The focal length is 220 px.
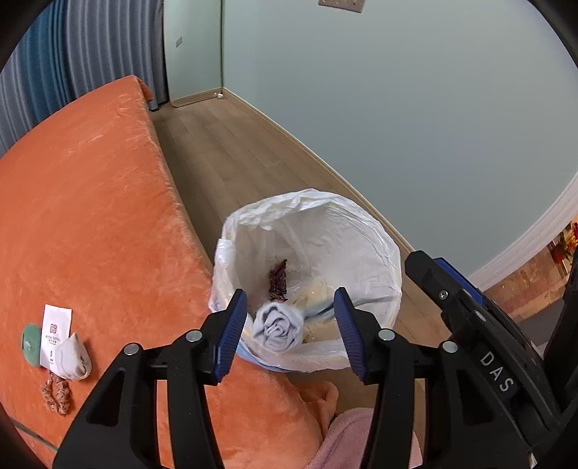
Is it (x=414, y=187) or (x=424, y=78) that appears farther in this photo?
(x=414, y=187)

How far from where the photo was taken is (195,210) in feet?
3.06

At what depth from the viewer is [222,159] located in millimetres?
1156

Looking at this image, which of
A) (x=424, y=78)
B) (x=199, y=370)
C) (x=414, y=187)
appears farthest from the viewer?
(x=414, y=187)

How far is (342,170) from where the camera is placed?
108.1 cm

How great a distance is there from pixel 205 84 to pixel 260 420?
7.234ft

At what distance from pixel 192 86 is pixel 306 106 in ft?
4.00

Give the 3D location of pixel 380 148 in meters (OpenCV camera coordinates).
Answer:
(0.386, -0.365, 0.836)

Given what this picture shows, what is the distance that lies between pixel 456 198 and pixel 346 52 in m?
0.74

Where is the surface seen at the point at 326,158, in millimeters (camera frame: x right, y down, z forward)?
(199, -406, 1132)

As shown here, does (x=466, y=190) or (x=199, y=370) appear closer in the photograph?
(x=199, y=370)

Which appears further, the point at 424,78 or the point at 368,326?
the point at 424,78

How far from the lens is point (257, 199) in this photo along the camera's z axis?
3.359 feet

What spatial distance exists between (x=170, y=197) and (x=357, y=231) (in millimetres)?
336

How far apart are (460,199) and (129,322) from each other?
0.97 meters

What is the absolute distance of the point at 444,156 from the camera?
2.028 ft

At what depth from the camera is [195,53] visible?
1.27m

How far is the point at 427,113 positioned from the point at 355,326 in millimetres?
830

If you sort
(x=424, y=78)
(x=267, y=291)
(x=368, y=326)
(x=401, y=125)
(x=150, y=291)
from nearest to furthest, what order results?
(x=368, y=326)
(x=150, y=291)
(x=267, y=291)
(x=424, y=78)
(x=401, y=125)

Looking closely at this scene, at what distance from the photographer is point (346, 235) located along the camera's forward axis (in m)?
0.38

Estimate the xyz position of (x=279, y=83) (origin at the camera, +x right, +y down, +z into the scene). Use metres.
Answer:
(-0.057, -0.902, 1.108)

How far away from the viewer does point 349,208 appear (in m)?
0.34

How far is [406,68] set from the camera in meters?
0.55
